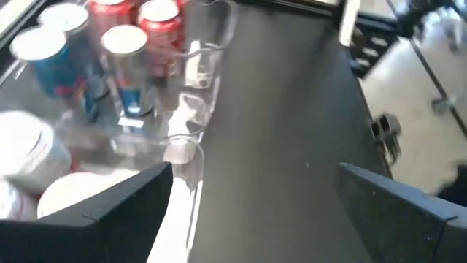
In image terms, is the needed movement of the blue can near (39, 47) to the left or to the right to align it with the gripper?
Right.
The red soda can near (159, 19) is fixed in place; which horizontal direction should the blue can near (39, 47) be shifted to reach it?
Right.
